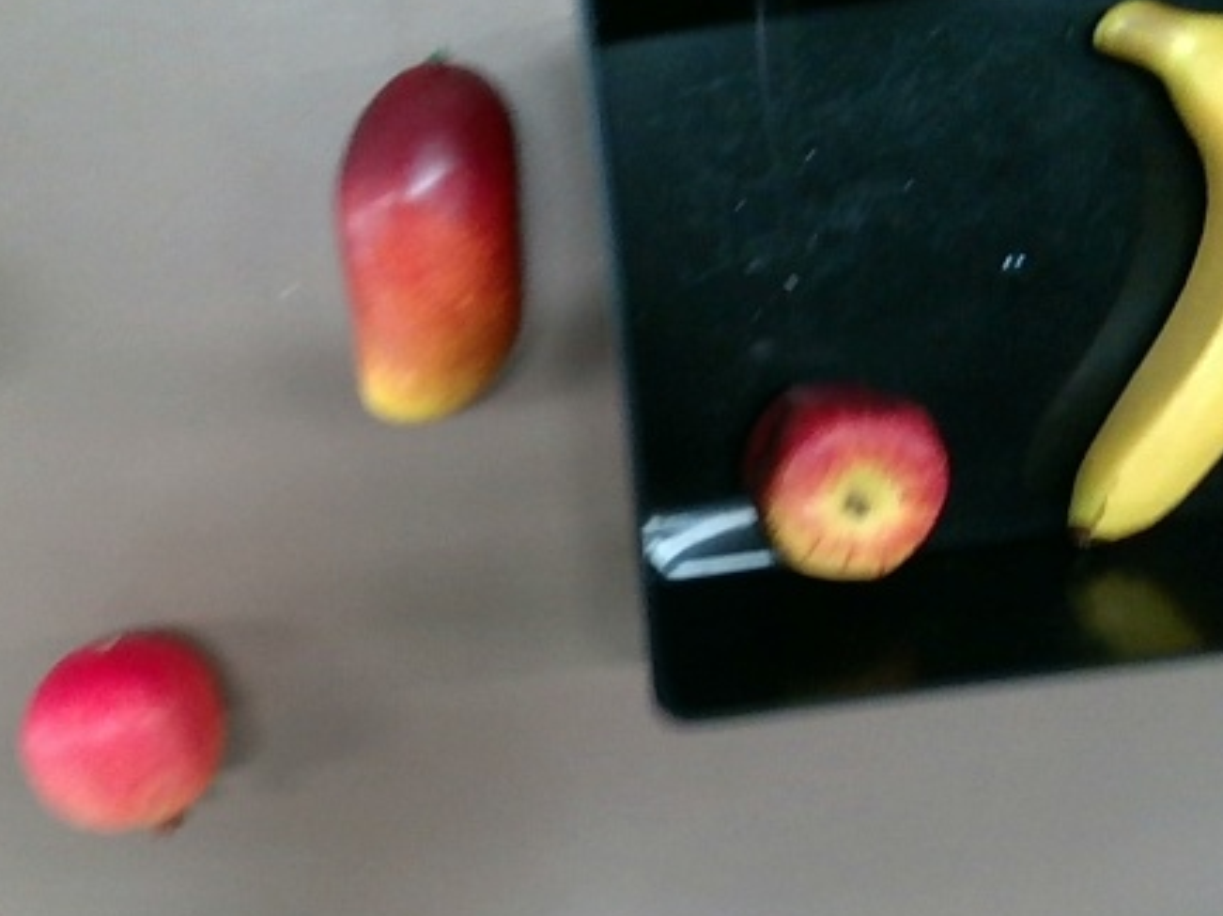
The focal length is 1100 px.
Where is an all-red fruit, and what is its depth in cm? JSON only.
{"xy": [122, 734], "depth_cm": 41.9}
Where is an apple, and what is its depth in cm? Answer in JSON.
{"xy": [849, 472], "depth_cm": 37.4}
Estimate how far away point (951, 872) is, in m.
0.52
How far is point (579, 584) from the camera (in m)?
0.46
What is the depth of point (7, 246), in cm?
40.9
